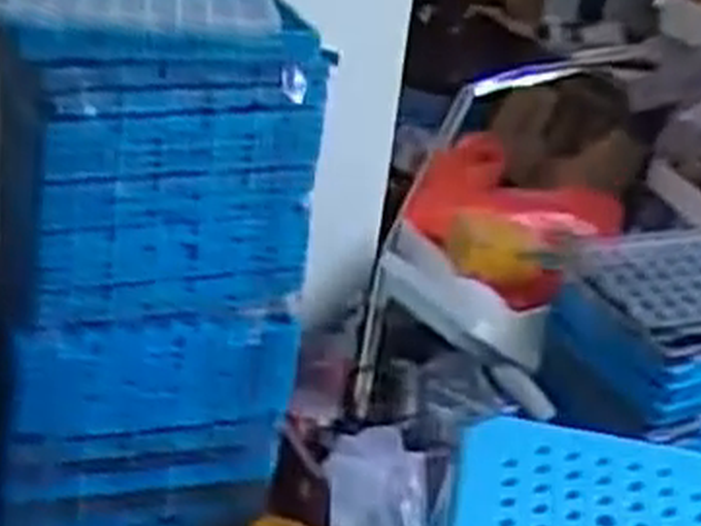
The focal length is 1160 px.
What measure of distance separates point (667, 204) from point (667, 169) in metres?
0.131

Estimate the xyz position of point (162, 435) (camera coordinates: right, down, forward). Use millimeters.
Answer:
(-255, 234, 1594)

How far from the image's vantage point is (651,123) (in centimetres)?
225.8

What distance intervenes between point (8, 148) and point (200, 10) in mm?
318

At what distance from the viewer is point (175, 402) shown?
158.9cm

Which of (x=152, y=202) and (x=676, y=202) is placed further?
(x=676, y=202)

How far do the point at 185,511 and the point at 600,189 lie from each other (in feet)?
4.016

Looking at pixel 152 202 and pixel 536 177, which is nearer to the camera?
pixel 152 202

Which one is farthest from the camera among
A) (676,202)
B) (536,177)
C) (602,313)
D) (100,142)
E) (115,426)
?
(536,177)

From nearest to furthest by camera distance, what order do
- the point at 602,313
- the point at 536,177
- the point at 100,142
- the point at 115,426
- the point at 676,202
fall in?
the point at 100,142
the point at 115,426
the point at 602,313
the point at 676,202
the point at 536,177

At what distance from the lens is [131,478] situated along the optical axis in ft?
5.283

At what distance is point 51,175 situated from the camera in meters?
1.407

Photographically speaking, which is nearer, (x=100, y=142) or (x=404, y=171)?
(x=100, y=142)

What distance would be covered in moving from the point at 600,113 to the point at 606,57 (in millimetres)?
346

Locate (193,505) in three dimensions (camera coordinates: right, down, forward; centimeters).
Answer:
(-22.1, 34.1, 165.2)

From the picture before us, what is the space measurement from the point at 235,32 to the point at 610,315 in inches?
28.37

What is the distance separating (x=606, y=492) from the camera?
1158 mm

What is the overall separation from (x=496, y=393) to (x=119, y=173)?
0.760 metres

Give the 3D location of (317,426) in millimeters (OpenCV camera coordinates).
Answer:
(-52, 256, 1840)

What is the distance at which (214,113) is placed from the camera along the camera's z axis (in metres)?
1.486

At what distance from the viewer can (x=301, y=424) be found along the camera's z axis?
1.841 metres

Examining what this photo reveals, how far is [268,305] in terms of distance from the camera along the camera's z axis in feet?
5.335

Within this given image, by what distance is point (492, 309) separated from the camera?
188.1cm
